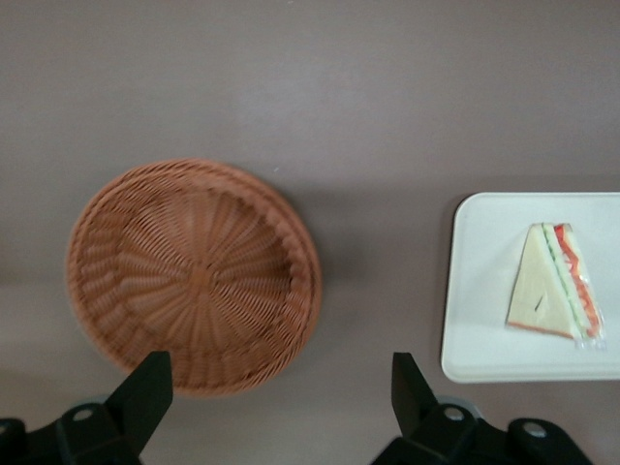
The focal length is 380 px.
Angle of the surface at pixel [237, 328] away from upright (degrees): 85 degrees
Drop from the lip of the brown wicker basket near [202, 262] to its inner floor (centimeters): 5.1 cm
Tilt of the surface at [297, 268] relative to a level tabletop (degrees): 59 degrees
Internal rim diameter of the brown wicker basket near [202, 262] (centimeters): 27.2 cm
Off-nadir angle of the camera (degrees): 13 degrees
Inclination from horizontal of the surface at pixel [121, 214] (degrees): 57 degrees
